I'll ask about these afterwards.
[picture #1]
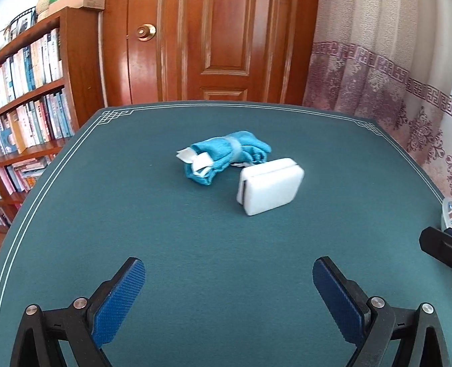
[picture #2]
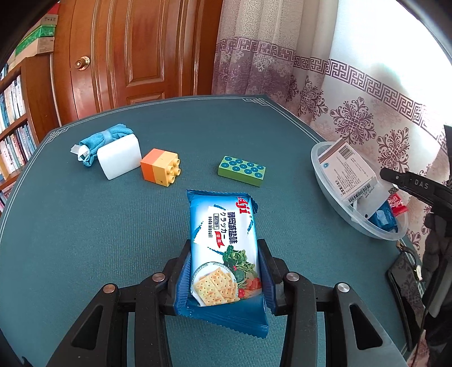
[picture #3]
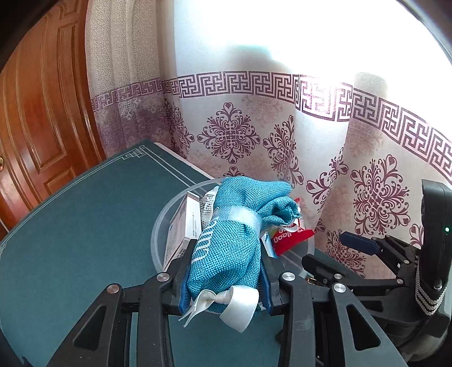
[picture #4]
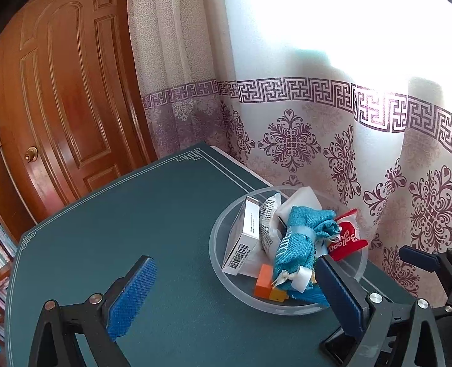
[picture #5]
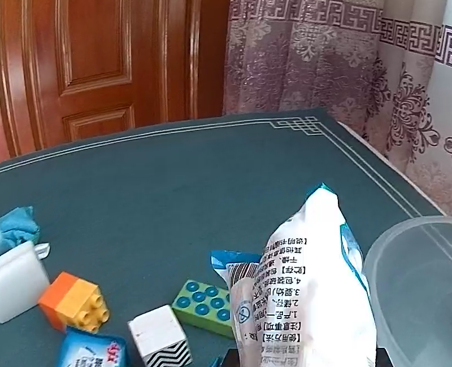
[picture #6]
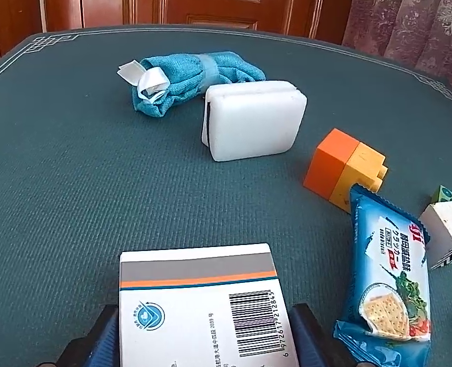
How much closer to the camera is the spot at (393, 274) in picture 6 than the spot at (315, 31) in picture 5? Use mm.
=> 390 millimeters
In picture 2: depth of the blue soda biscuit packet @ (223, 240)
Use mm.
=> roughly 109 millimeters
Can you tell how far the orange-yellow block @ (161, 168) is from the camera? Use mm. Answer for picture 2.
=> roughly 188 millimeters
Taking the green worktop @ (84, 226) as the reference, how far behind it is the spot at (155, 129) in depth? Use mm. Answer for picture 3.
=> roughly 253 millimeters
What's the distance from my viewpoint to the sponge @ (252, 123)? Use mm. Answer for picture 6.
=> roughly 183 millimeters
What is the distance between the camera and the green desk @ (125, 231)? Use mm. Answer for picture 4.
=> roughly 348 millimeters
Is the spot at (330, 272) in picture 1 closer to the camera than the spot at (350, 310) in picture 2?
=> no
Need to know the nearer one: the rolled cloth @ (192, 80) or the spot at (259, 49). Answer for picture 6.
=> the rolled cloth @ (192, 80)
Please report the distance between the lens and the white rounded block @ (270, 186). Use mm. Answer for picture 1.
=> roughly 185 millimeters
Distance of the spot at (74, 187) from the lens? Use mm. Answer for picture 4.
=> roughly 746 millimeters
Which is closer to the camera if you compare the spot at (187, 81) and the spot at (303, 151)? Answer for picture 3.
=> the spot at (303, 151)
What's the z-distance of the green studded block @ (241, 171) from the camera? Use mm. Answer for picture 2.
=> roughly 224 millimeters
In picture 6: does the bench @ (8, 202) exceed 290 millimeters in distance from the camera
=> no
